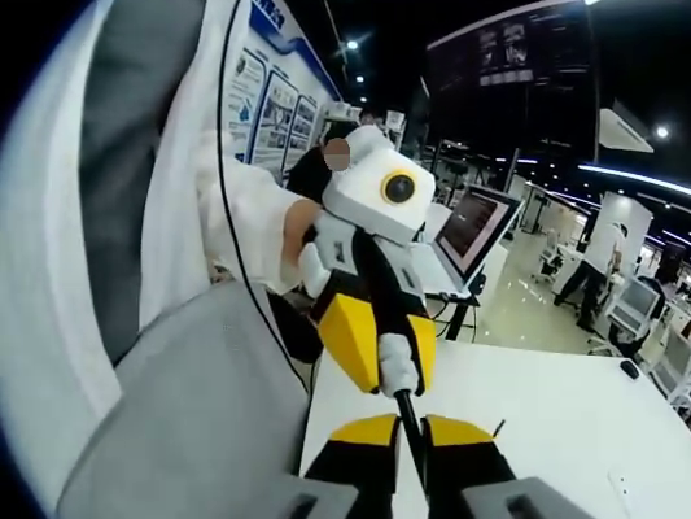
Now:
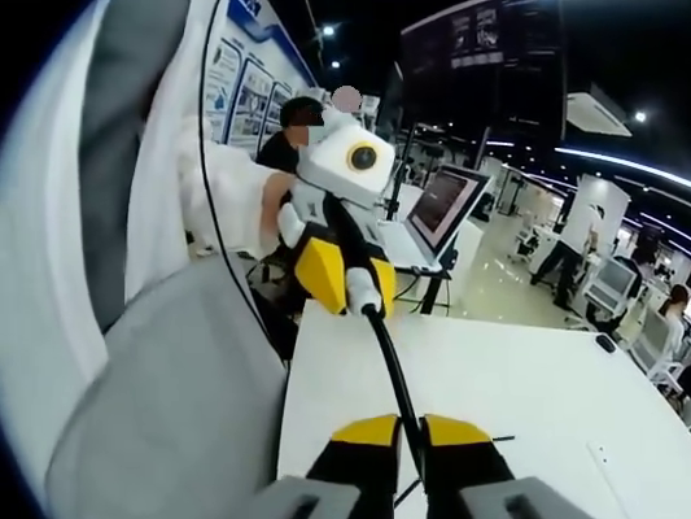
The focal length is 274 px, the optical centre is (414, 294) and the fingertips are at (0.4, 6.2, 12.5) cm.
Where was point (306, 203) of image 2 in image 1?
[333, 242]
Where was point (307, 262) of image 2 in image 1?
[332, 322]
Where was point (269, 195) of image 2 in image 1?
[291, 225]
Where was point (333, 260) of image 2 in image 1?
[364, 323]
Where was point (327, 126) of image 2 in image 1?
[356, 149]
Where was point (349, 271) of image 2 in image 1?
[382, 338]
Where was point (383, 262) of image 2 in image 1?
[421, 318]
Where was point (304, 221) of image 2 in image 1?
[328, 268]
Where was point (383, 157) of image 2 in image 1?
[421, 188]
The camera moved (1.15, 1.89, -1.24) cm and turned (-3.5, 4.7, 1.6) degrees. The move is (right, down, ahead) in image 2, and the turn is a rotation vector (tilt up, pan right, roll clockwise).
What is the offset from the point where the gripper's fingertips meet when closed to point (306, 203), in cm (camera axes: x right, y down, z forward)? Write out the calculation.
Match in image 1: (333, 242)
Lens distortion: too large to triangulate
Depth ≈ 18.4 cm
Right of the camera ≈ -8.0 cm
Down from the camera ≈ -6.8 cm
Offset = (right, down, depth) − fingertips = (-8.0, -6.8, 18.4) − (0.4, 6.2, 12.5) = (-8.4, -13.0, 5.9) cm
Would the fingertips close on that exact spot? no
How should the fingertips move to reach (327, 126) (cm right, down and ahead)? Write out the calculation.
Match in image 1: (356, 149)
Lens distortion: too large to triangulate
Depth ≈ 19.3 cm
Right of the camera ≈ -7.5 cm
Down from the camera ≈ -14.3 cm
Offset = (right, down, depth) − fingertips = (-7.5, -14.3, 19.3) − (0.4, 6.2, 12.5) = (-7.9, -20.5, 6.8) cm
Would the fingertips close on that exact spot? no
